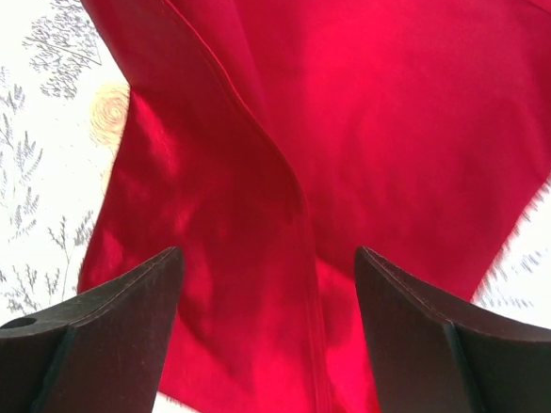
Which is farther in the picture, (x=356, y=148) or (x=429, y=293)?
(x=356, y=148)

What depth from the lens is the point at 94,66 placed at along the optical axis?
0.21 meters

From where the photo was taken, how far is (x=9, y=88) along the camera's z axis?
0.21 m

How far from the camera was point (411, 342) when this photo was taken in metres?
0.09

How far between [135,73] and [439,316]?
19.7 cm

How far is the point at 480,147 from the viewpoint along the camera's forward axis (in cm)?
20.9

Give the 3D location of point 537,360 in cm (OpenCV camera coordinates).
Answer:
(3.4, 2.0, 4.8)

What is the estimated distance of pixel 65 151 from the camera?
0.22 meters

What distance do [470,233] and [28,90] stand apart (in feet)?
0.89

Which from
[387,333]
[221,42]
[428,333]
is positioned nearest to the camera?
[428,333]

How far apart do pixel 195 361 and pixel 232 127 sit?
0.14 meters

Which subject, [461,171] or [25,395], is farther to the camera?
[461,171]

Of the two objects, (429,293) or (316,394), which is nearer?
(429,293)

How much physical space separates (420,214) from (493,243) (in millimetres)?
47

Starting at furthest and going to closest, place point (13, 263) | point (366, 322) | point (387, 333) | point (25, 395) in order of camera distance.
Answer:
point (13, 263), point (366, 322), point (387, 333), point (25, 395)

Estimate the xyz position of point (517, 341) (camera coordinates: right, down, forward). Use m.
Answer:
(0.035, 0.020, 0.054)

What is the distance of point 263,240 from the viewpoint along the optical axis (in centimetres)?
21.4

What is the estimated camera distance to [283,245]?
0.21 meters

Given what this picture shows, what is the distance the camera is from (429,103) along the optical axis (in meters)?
0.21

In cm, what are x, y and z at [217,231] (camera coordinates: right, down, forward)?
(-3.4, 1.5, 21.4)

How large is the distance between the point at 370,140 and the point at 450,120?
0.05 metres

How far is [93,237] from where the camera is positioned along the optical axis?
0.22 m

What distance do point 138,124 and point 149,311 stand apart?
5.36 inches
